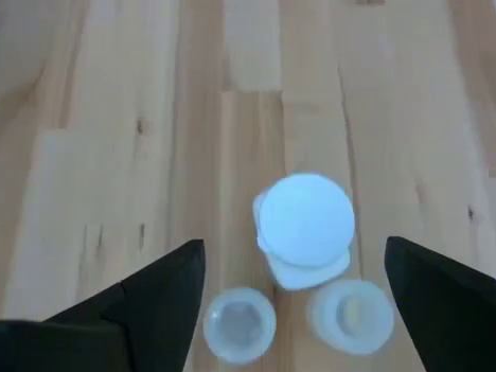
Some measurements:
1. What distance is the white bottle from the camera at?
137 mm
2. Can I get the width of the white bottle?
39 mm
